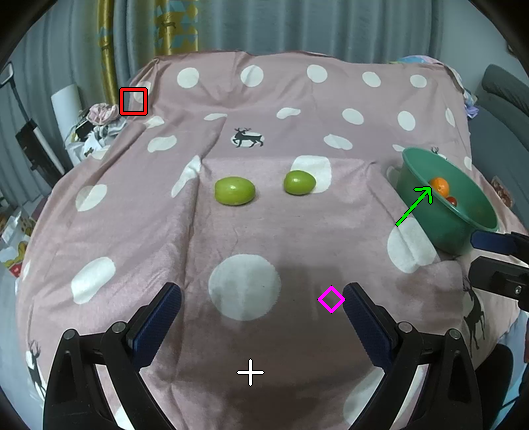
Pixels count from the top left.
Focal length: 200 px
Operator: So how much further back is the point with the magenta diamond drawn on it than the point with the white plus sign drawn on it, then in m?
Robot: Approximately 0.047 metres.
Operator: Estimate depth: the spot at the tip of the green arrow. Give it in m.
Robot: I'd estimate 0.180 metres.
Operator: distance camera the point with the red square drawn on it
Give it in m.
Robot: It's 0.433 metres away.
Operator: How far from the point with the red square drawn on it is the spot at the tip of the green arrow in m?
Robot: Around 0.714 metres.
